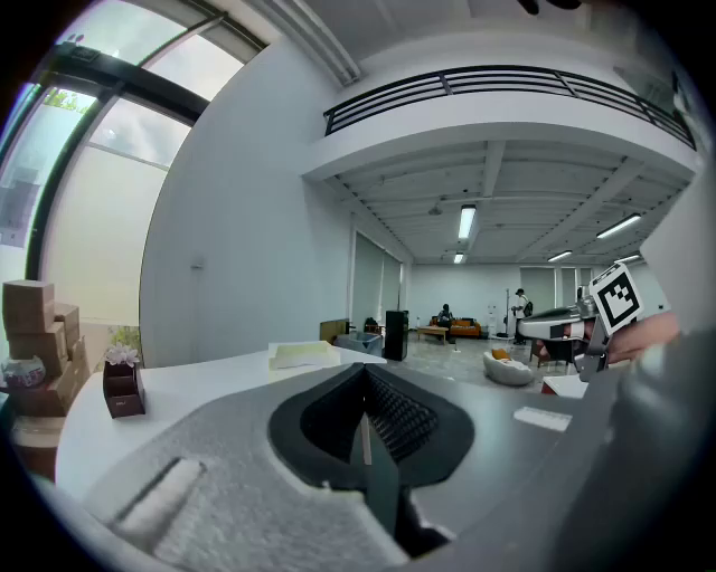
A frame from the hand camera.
[request] what depth is the spot at <361, 279> at
A. 48.5 ft B. 10.9 ft C. 22.9 ft D. 5.1 ft
[reply] B
[request] Estimate depth: the spot at <293, 312>.
A. 18.9 ft B. 5.5 ft C. 12.5 ft D. 8.3 ft
[reply] B
[request] Compute the depth of the spot at <349, 168> in camera coordinates.
A. 2.3 ft B. 5.0 ft C. 3.4 ft
[reply] B
[request] Range to the spot at <207, 337>?
A. 3.1 ft B. 5.6 ft
[reply] A
[request] Straight-line distance, the spot at <207, 337> to the spot at <349, 168>?
A. 4.6 ft B. 6.4 ft C. 12.6 ft D. 9.0 ft
[reply] B
[request] Would the spot at <355, 129> be more than 2 ft from the camera in this shot?
A. Yes B. No
[reply] A
[request] What's the distance to the spot at <256, 350> from the camera position?
A. 4.2 ft B. 6.4 ft C. 14.6 ft D. 9.6 ft
[reply] A
